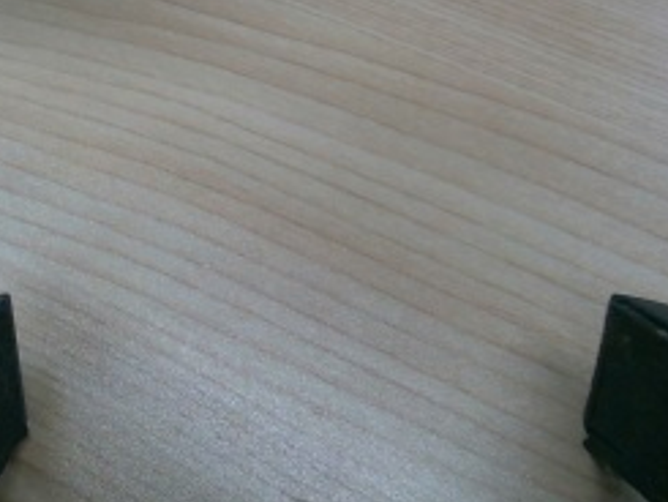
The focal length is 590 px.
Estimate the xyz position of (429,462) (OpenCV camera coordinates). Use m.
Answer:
(0.015, 0.033, 0.094)

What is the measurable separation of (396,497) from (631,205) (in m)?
0.074

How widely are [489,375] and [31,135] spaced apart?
0.099 metres

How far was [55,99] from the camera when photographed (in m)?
0.119

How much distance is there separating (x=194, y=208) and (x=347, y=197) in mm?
29

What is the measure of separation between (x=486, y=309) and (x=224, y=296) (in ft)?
0.151

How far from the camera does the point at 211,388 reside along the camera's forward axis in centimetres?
9.4

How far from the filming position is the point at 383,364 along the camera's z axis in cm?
10.1

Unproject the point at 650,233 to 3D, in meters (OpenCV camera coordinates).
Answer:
(0.059, -0.003, 0.121)

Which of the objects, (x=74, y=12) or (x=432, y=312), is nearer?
(x=432, y=312)

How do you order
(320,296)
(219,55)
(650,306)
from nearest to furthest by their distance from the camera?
(650,306)
(320,296)
(219,55)

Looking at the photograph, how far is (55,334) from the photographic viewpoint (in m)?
0.095

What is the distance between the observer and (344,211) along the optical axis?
0.114m

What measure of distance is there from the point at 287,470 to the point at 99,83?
8.9 cm

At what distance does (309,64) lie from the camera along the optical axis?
0.434 ft

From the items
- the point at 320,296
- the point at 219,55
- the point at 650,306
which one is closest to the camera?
the point at 650,306

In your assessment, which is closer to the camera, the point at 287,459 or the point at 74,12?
the point at 287,459

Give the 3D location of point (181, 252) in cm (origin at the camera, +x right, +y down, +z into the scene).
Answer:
(-2.8, 0.0, 10.6)

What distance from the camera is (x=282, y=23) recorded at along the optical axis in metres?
0.138

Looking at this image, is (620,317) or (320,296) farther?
(320,296)

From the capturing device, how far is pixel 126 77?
0.409 ft

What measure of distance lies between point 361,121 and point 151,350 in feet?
0.210

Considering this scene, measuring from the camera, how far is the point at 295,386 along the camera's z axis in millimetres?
97
